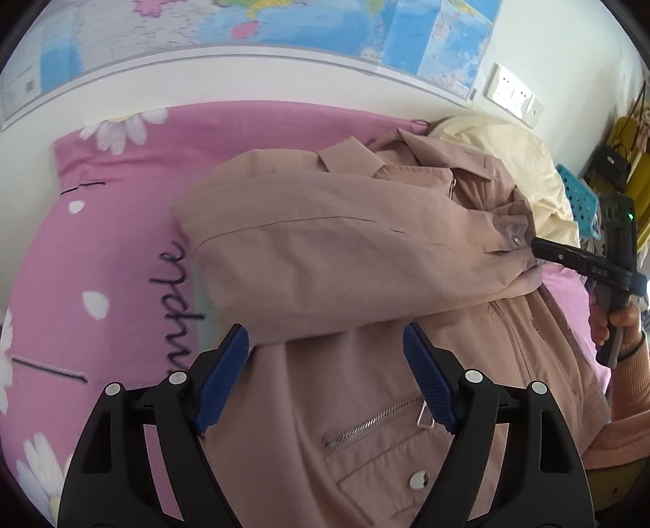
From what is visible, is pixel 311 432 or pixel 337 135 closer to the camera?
pixel 311 432

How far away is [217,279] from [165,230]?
0.112 meters

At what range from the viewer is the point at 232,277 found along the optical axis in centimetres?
13.7

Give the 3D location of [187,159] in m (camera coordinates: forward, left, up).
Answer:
(0.299, 0.197, 0.148)

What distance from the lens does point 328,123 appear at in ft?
1.094

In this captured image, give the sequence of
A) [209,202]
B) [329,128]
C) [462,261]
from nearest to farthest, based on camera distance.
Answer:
1. [209,202]
2. [462,261]
3. [329,128]

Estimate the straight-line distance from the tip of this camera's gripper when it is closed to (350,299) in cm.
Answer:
2.3

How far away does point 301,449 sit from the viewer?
0.109 metres

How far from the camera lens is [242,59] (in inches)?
9.24

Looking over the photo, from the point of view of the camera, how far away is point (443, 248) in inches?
8.01

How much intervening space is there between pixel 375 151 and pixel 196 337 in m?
0.333

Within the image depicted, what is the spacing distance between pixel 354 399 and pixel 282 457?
59 mm

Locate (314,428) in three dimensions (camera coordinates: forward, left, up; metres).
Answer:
(0.120, 0.006, -0.095)

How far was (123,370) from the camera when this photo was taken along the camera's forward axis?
0.382 ft

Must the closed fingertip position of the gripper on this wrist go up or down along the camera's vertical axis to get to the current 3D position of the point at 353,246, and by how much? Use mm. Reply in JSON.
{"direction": "up", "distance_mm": 45}

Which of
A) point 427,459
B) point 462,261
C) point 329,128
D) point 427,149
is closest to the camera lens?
point 427,459

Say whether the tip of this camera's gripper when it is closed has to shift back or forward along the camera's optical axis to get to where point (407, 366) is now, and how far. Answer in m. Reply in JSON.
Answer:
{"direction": "forward", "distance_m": 0.027}

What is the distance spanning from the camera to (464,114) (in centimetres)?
37.8

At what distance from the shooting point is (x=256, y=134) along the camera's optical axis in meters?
0.313

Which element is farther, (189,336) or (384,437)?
(189,336)

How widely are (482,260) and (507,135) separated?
320 mm

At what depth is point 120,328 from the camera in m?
0.133

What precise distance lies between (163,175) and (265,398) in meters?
0.319

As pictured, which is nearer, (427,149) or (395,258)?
(395,258)

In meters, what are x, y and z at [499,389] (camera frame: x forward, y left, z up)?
(0.063, -0.060, -0.044)

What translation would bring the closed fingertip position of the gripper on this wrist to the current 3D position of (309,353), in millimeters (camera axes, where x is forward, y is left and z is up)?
(19, 10, -22)

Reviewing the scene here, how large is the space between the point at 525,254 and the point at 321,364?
0.278 metres
